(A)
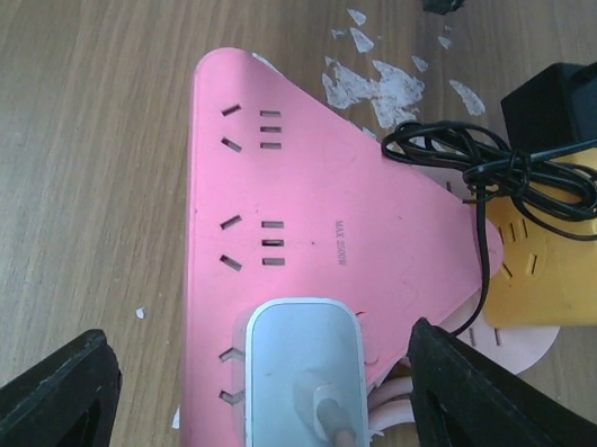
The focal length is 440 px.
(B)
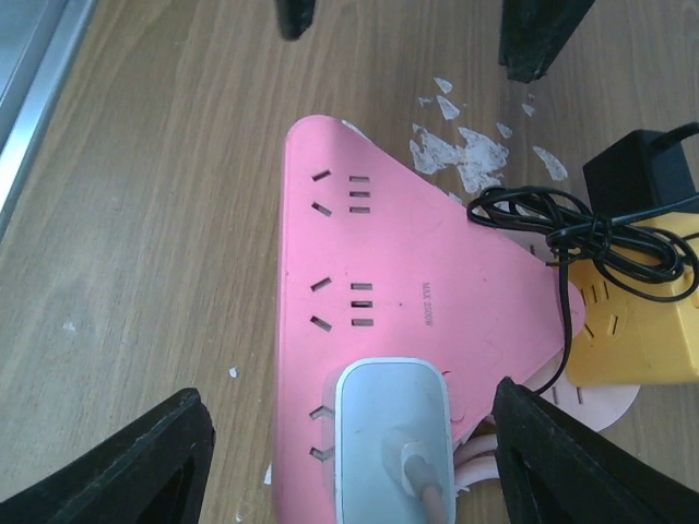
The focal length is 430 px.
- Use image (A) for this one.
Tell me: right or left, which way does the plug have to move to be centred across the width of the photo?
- Left.
